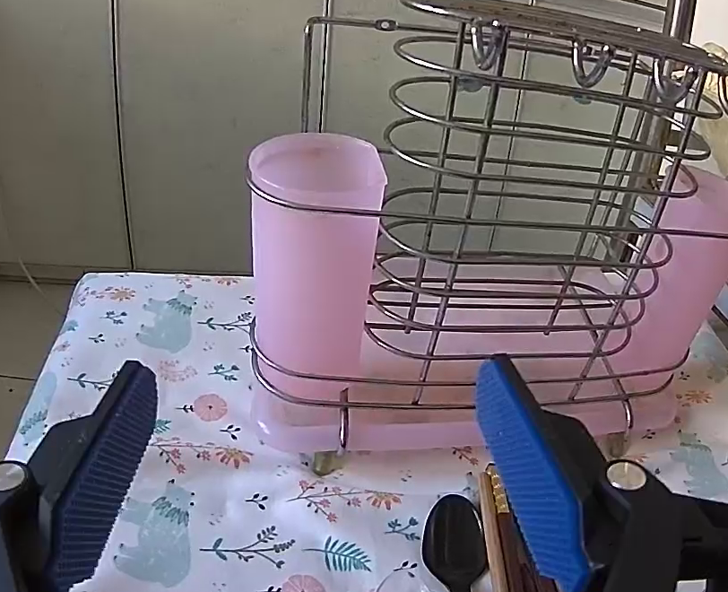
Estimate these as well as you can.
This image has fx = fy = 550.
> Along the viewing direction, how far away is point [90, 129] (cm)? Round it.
93
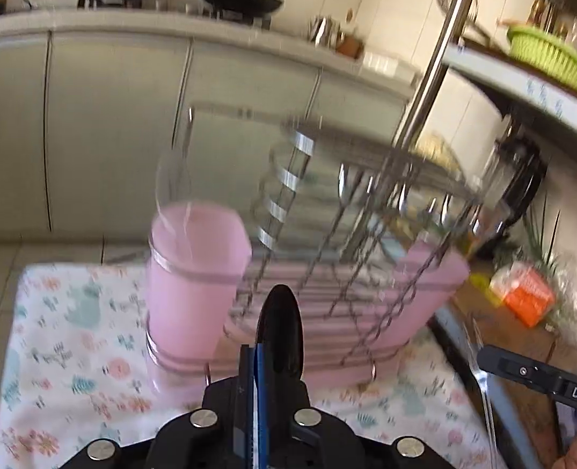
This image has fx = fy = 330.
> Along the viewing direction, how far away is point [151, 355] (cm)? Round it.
24
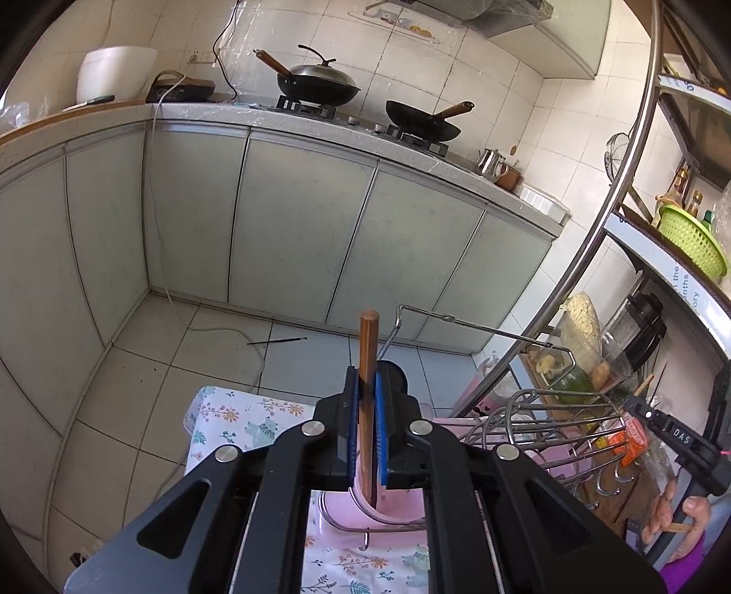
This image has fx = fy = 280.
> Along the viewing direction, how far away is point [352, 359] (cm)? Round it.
109
